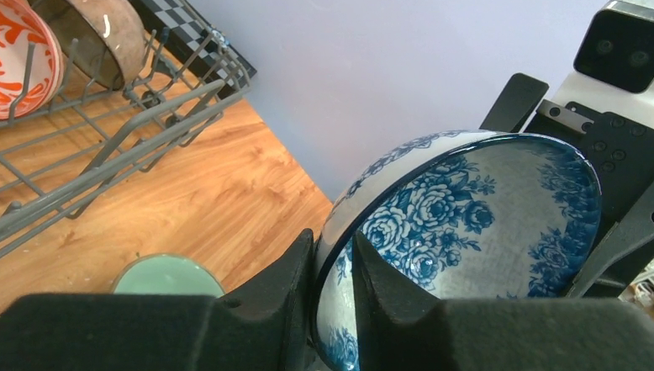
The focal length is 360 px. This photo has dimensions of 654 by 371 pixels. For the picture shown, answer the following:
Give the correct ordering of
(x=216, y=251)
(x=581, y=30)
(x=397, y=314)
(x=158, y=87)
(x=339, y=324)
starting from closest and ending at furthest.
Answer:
(x=397, y=314) < (x=339, y=324) < (x=216, y=251) < (x=158, y=87) < (x=581, y=30)

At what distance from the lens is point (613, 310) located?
0.109 feet

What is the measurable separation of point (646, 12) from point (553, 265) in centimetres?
14.3

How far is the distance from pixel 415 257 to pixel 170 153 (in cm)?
44.9

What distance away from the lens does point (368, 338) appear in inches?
3.40

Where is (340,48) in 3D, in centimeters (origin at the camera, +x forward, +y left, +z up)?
(77.7, -2.9, 29.2)

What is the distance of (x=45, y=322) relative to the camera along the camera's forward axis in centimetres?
3.3

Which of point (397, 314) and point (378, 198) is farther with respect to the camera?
point (378, 198)

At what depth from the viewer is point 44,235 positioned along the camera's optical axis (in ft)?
1.111

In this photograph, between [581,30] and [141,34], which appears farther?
[581,30]

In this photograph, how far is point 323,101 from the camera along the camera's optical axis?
820 mm

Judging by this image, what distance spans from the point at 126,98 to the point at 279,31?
16.57 inches

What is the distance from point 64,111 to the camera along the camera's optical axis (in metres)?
0.433

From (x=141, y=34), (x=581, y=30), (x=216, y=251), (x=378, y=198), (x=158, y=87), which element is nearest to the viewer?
(x=378, y=198)

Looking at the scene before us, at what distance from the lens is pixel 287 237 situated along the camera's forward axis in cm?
62.1

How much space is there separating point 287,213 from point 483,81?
0.464 metres

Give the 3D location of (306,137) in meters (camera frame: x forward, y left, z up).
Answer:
(0.855, 0.048, 0.112)

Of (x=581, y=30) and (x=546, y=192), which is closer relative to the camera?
(x=546, y=192)

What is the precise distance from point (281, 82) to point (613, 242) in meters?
0.761

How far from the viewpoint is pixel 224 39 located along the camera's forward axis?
76.9cm

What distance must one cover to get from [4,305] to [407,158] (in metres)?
0.344

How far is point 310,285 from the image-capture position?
0.119m

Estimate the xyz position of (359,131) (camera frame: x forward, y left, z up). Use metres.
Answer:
(0.817, -0.072, 0.120)
